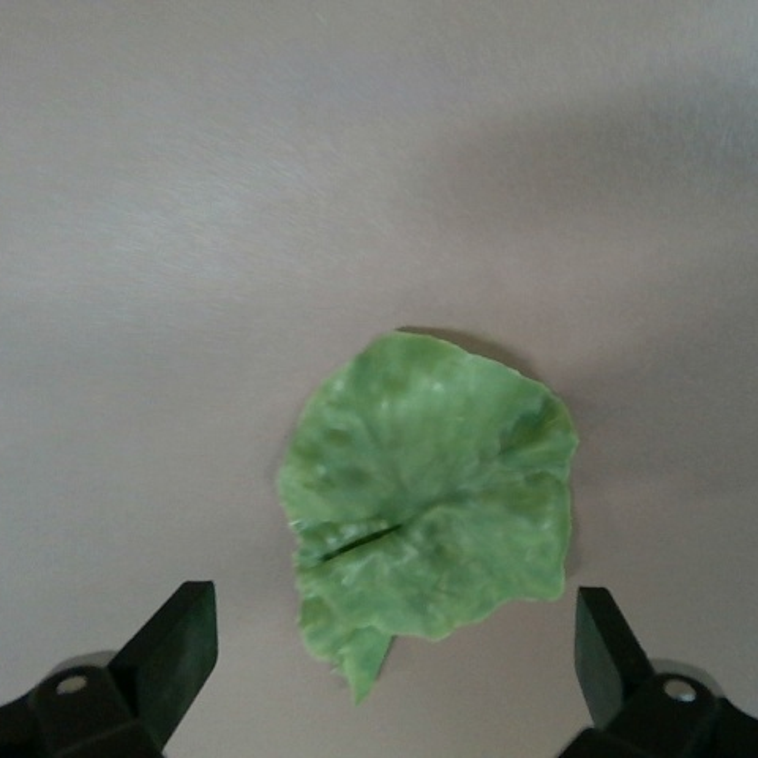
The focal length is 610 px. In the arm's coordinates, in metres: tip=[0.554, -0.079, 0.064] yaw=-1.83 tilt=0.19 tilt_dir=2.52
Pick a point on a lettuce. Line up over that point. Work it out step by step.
Lettuce: pixel (431, 504)
Going straight down, the gripper lands at: (415, 530)
Error right in the image: about 0.006 m
Error up in the image: about 0.010 m
Image right, in the arm's axes = (cos(yaw), sin(yaw)) = (cos(-1.83), sin(-1.83)) = (-0.256, -0.967)
Image up, in the arm's axes = (-sin(yaw), cos(yaw)) = (0.967, -0.256)
Move = error right * image right + error up * image up = 0.006 * (-0.256, -0.967) + 0.010 * (0.967, -0.256) = (0.008, -0.008) m
New position = tip + move = (0.554, -0.079) + (0.008, -0.008) = (0.562, -0.087) m
Length of the move = sqrt(0.008^2 + (-0.008)^2) = 0.011 m
Lined up before moving (within 0.02 m)? 0.011 < 0.02, so yes
